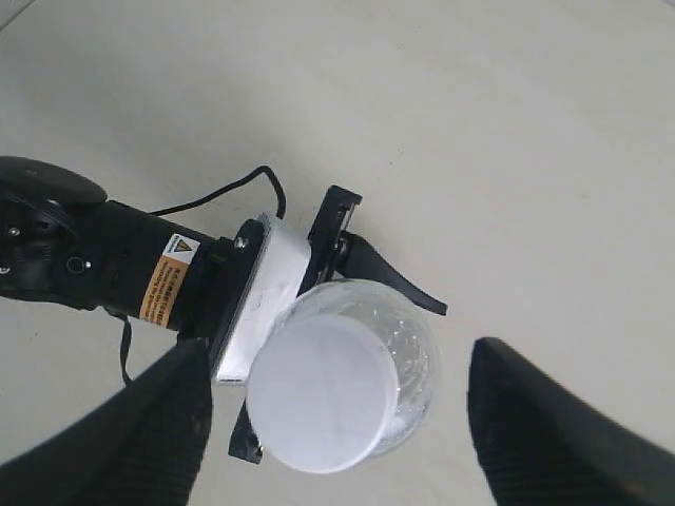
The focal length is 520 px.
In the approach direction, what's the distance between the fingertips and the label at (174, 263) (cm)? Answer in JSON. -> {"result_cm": 14.6}
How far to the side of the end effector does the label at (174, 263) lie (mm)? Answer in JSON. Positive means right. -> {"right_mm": -83}
